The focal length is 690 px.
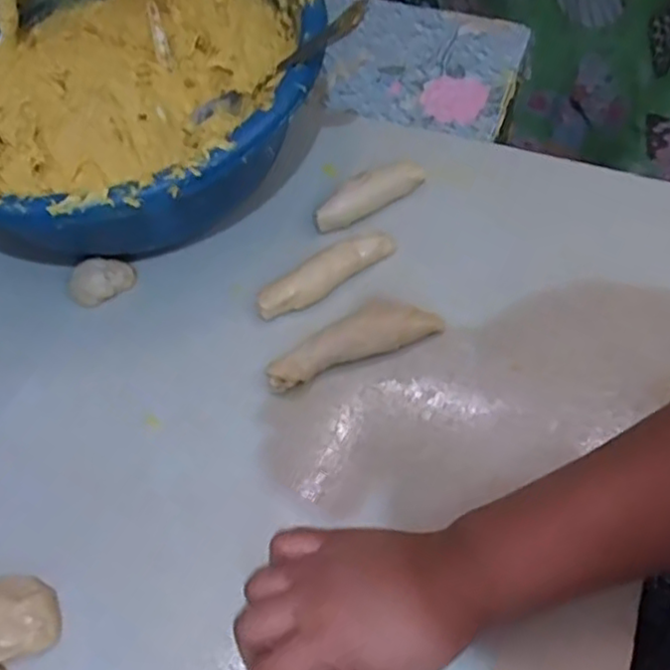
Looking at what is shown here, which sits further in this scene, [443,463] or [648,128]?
[648,128]

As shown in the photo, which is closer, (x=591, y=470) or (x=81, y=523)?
(x=591, y=470)

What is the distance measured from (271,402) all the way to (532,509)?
18.3cm

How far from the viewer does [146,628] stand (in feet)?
1.278

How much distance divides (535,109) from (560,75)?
82mm

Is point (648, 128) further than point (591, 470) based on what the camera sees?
Yes

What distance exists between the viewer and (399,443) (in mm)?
445

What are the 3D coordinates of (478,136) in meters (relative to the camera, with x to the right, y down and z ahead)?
(0.120, -0.166, 0.573)

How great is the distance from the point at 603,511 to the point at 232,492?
0.715 feet

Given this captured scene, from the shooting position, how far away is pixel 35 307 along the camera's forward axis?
1.653ft

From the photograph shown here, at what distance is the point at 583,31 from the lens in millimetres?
1024

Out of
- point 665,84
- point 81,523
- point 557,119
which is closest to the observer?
point 81,523

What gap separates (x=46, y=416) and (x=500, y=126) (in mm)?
429

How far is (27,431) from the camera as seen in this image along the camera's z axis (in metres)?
0.450

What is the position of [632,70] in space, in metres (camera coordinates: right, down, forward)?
(0.446, -0.397, 1.028)

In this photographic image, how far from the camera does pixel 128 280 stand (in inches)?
19.78

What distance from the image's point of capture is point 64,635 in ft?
1.261

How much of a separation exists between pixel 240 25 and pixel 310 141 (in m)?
0.105

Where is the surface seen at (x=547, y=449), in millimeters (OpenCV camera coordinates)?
(136, 74, 441)

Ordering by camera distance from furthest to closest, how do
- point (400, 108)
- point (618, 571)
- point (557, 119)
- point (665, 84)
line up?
point (557, 119)
point (665, 84)
point (400, 108)
point (618, 571)

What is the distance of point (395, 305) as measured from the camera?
46.2 centimetres

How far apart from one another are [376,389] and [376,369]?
1.3 cm

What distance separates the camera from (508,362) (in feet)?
1.515
